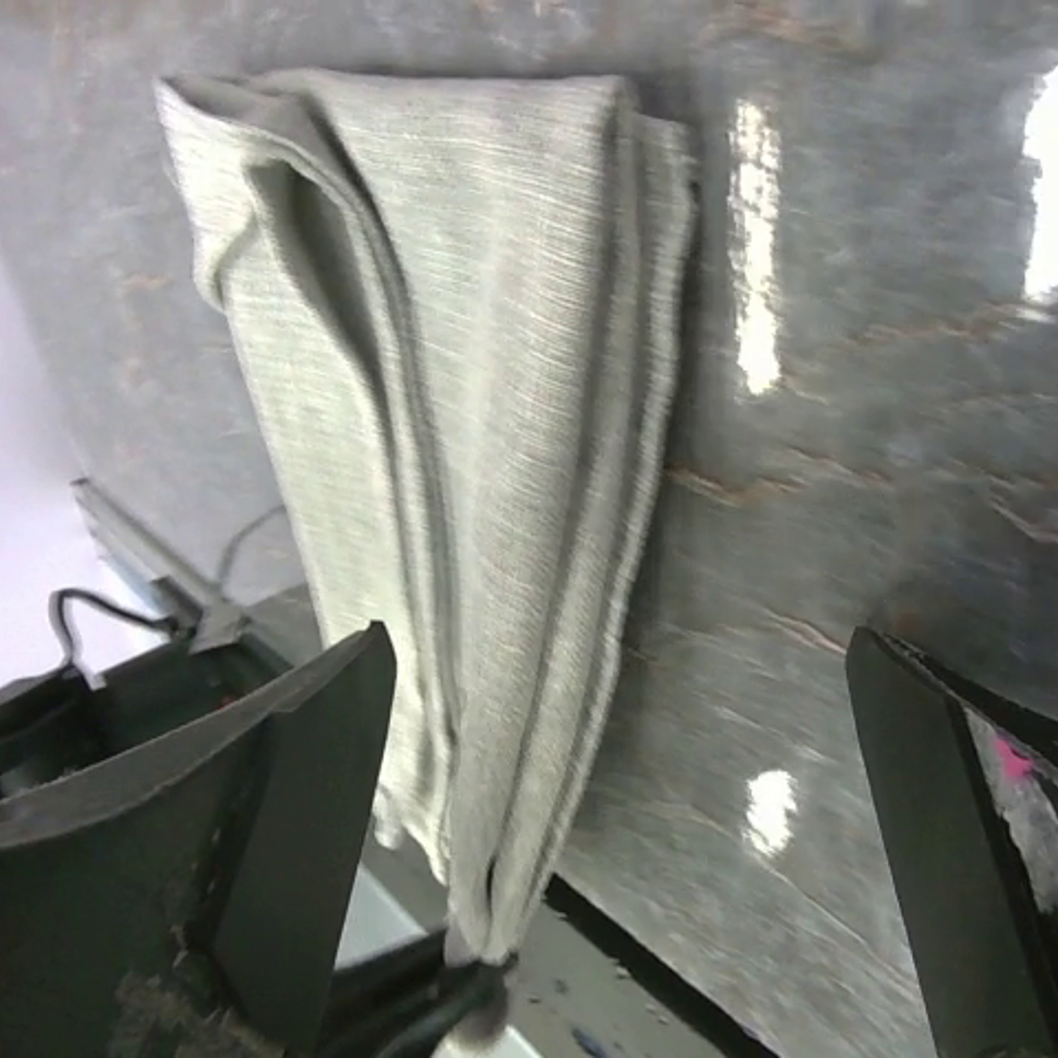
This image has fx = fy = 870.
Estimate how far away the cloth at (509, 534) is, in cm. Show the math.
True span ≈ 16.1 cm
Endpoints: (412, 80), (571, 817)
Span in pixels = sqrt((571 - 412)^2 + (817 - 80)^2) = 754 px
Depth = focal length * true span / span in pixels = 870 * 16.1 / 754 = 18.6 cm
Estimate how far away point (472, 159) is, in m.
0.157
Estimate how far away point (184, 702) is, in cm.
50.3
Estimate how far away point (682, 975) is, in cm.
25.5
